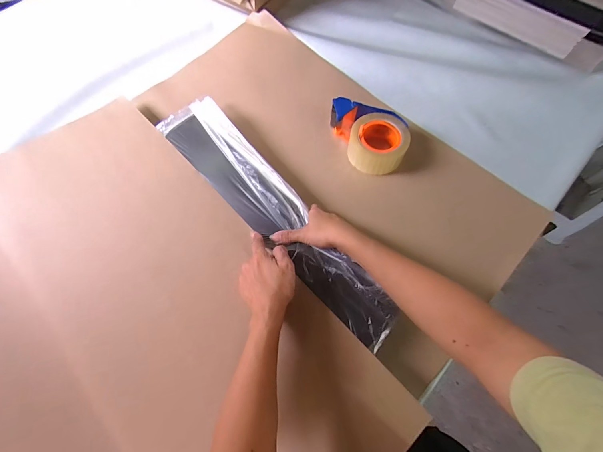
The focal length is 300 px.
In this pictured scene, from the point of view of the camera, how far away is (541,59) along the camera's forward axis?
1.948 ft

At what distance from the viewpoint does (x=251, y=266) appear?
397 millimetres

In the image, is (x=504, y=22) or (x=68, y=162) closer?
(x=68, y=162)

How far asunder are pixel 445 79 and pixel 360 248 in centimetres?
45.7

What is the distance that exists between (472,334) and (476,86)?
52.0 cm

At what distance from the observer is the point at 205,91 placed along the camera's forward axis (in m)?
0.638

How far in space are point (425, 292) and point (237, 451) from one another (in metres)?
0.243

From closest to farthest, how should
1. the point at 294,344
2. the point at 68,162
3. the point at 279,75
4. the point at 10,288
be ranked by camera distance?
the point at 294,344 < the point at 10,288 < the point at 68,162 < the point at 279,75

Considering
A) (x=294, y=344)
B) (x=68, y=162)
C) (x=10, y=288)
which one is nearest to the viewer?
(x=294, y=344)

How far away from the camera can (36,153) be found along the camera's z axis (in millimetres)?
533

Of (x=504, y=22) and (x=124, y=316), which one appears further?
(x=504, y=22)

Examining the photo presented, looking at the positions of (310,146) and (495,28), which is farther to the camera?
(495,28)

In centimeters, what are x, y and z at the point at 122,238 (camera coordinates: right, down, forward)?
(-27.8, 2.0, 46.4)

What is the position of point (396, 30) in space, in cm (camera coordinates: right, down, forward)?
(20.9, -42.9, 65.3)

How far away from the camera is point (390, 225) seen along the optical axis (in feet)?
1.691

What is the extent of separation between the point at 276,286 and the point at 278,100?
405mm

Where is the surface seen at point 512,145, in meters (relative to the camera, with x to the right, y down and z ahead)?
(0.411, -0.157, 0.579)

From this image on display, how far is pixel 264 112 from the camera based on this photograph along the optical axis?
606mm

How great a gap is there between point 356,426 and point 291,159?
434mm

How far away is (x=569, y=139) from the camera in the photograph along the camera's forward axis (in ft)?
1.736

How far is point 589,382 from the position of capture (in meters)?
0.211

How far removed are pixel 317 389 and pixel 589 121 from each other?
64.3 cm

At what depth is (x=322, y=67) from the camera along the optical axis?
25.38 inches
